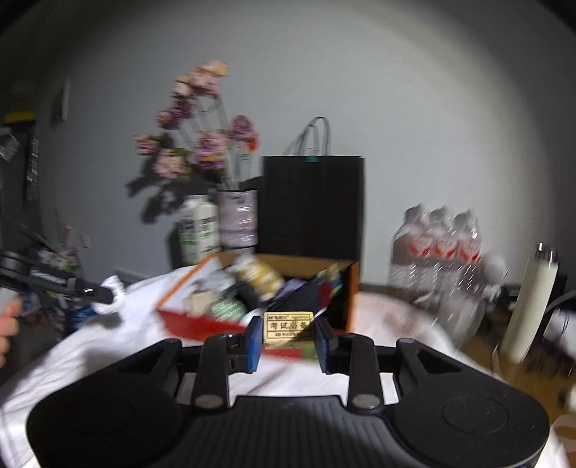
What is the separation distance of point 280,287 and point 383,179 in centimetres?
35.8

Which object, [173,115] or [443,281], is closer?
[173,115]

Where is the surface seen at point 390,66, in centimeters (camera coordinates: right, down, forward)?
(24.4, -46.9, 49.3)

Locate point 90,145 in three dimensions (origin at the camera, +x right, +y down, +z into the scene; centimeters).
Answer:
(-106.4, -60.9, 104.2)

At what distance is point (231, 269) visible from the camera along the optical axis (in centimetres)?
54.6

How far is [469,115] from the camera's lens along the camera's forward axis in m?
0.458

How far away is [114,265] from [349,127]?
1292mm

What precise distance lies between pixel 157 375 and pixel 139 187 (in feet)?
3.659

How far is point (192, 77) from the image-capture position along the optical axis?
393 mm

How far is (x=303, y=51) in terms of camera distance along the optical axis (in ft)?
1.828

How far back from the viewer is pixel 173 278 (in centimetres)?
54.2

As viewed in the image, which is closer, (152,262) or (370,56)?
(370,56)

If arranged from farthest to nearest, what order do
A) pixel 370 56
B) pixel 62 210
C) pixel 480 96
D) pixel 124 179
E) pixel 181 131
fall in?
pixel 62 210, pixel 124 179, pixel 181 131, pixel 370 56, pixel 480 96

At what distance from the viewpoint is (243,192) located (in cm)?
64.3

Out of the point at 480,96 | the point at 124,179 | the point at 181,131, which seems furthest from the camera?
the point at 124,179

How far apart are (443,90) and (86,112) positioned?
64.89 inches

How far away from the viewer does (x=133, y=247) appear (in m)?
1.085

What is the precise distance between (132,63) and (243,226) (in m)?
0.977

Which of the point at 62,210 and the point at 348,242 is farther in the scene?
the point at 62,210

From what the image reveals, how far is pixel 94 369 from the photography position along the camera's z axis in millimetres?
330

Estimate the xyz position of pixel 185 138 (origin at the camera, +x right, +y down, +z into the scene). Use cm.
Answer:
(-34.8, -40.0, 77.9)

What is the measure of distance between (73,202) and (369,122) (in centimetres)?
172.0

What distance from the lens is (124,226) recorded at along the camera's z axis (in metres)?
1.073
